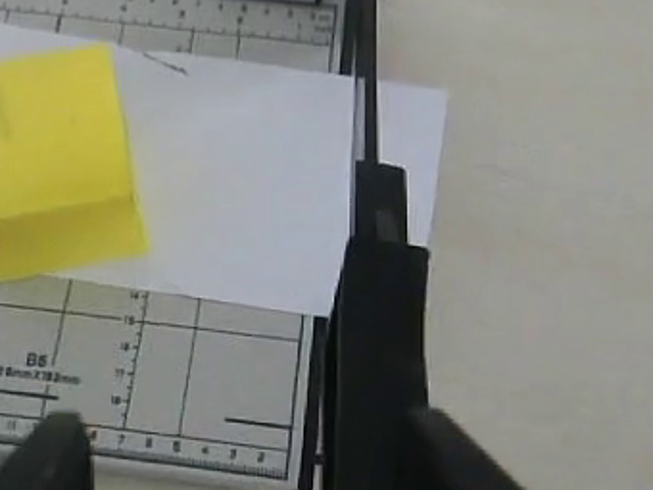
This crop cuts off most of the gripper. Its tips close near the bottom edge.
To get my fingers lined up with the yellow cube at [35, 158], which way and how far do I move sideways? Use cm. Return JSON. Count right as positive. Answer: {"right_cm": -7}
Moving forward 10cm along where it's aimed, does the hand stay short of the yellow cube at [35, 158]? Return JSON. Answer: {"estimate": true}
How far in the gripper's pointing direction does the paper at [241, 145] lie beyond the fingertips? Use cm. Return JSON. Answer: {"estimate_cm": 27}
